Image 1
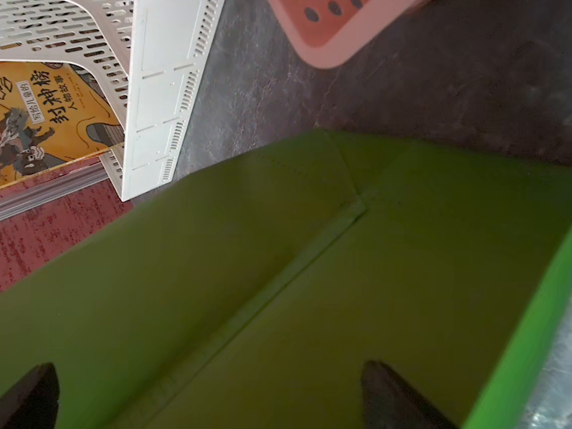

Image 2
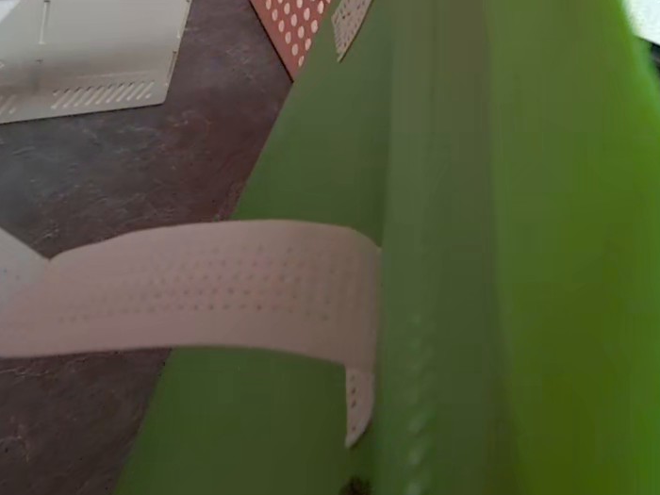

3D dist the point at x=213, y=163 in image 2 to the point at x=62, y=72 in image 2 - 10.0cm
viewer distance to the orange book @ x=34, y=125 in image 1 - 32.4cm
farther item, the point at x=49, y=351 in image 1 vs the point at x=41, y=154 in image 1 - the point at x=41, y=154 in image 1
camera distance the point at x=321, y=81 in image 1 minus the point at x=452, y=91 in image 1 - 5.3cm
